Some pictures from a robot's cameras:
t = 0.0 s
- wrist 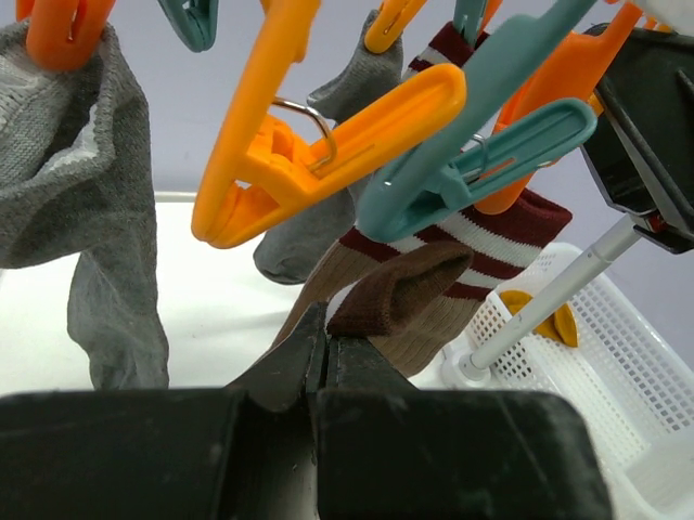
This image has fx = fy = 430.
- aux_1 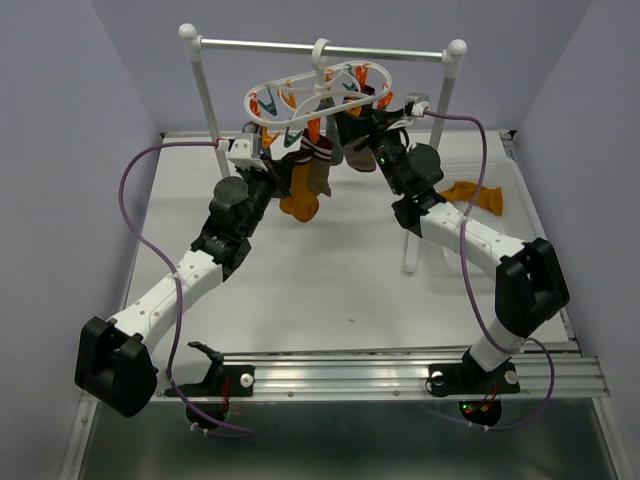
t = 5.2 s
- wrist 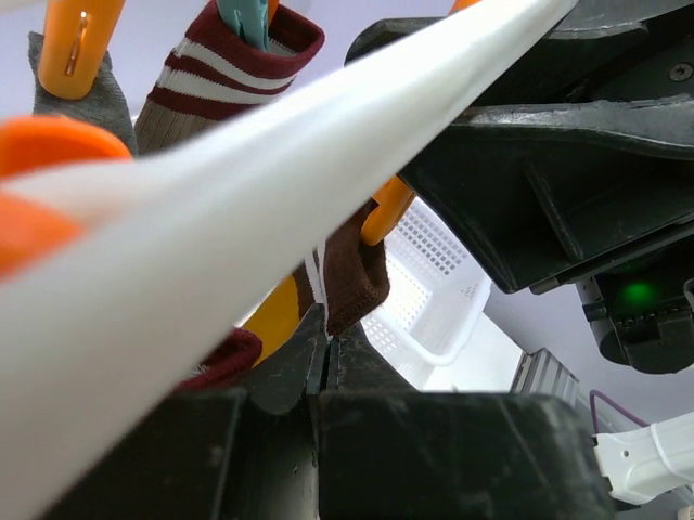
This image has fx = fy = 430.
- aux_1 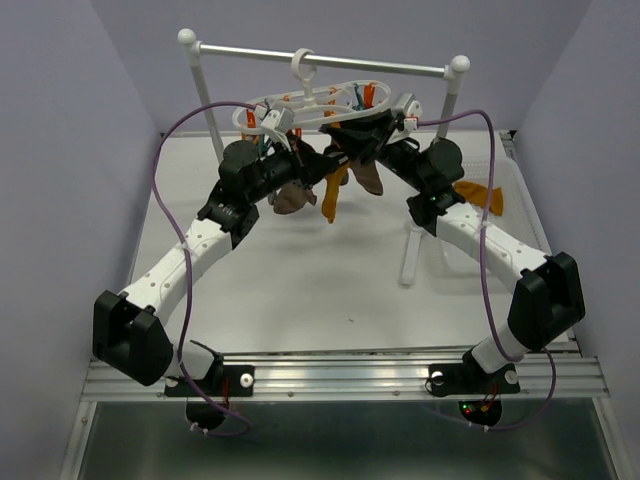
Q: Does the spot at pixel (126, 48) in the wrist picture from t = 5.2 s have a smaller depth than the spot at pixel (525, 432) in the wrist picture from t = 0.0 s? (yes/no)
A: No.
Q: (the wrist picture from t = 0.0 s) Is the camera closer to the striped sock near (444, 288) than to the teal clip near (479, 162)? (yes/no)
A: No.
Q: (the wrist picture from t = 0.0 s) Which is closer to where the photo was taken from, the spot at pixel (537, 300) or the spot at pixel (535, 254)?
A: The spot at pixel (535, 254).
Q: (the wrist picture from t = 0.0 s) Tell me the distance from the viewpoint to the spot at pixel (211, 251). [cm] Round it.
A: 54 centimetres.
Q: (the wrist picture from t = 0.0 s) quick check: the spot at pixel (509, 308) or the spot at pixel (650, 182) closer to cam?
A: The spot at pixel (650, 182).
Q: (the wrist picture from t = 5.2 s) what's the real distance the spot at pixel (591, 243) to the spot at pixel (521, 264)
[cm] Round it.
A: 2 centimetres.
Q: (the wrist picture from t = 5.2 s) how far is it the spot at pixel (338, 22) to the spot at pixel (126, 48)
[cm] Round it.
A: 36 centimetres.
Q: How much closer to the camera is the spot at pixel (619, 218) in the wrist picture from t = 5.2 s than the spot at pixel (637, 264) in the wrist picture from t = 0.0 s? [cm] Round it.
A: 60 centimetres.
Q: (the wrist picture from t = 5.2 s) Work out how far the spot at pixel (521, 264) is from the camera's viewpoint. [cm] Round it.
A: 13 centimetres.
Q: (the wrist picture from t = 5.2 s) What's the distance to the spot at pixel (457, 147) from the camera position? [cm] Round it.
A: 9 centimetres.
